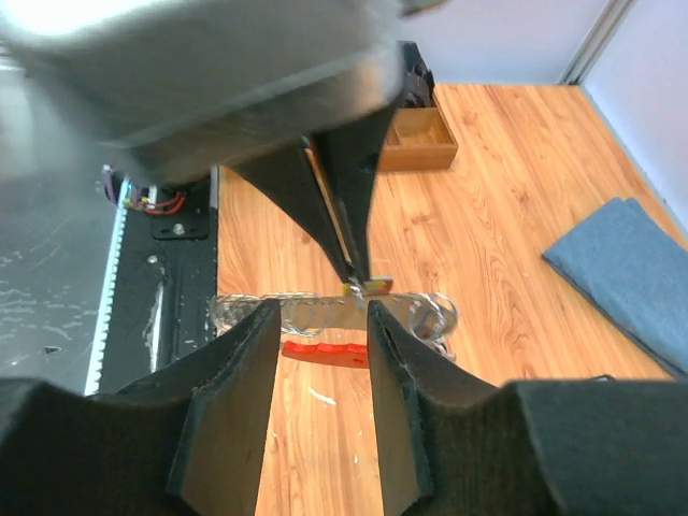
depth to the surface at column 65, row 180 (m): 0.57
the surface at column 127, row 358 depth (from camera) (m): 0.45
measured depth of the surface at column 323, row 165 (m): 0.14
